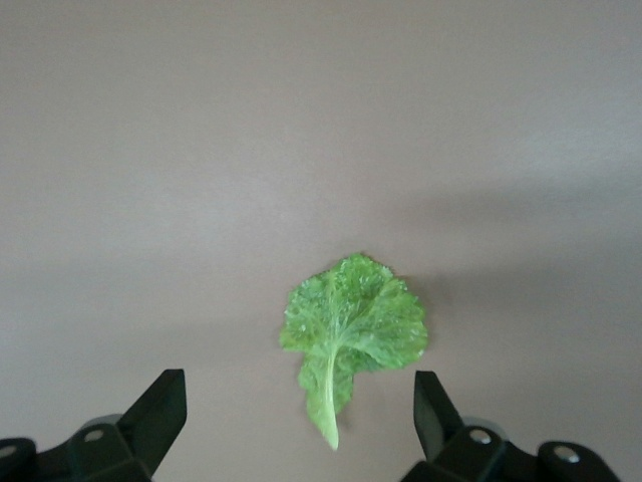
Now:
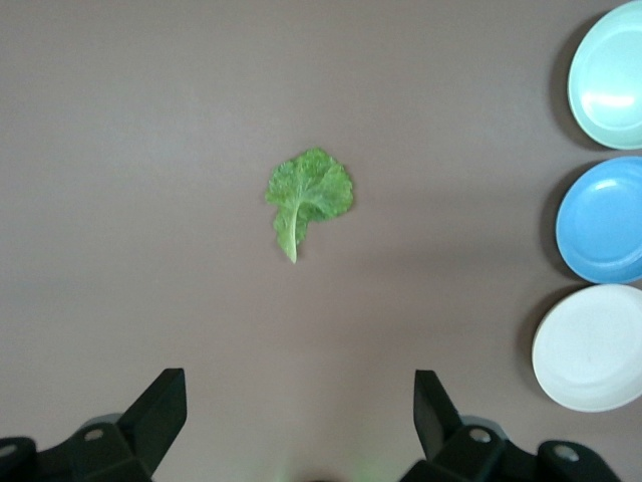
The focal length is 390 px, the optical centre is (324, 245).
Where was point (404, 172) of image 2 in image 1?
[516, 280]
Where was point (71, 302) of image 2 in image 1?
out of view
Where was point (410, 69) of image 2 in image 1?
[510, 107]
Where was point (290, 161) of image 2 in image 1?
[316, 277]
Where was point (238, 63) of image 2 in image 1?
[222, 133]
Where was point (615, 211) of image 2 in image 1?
out of view
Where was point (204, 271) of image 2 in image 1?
[195, 455]
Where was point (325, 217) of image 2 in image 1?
[383, 367]
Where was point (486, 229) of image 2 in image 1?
out of view
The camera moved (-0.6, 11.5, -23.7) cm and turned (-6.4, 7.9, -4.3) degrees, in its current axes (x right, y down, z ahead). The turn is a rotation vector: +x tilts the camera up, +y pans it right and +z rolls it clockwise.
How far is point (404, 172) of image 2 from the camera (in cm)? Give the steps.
In image 1: (516, 280)
Lens distortion: small
Without the rotation = (516, 280) rotated by (6.4, -7.9, 4.3) degrees = (451, 247)
Shift in y = 247 - 172 = 75 px
Pixels from centre = 247 - 245 = 2 px
Depth = (focal length * move down - pixels from centre * move ahead) / shift = (390 * 11.5 - 2 * (-23.7)) / 75 = (4485 - (-47.4)) / 75 = 4532.4 / 75 = 60.4 cm
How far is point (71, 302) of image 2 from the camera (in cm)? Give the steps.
In image 1: out of view, so can't triangulate
Depth ~ 63.7 cm
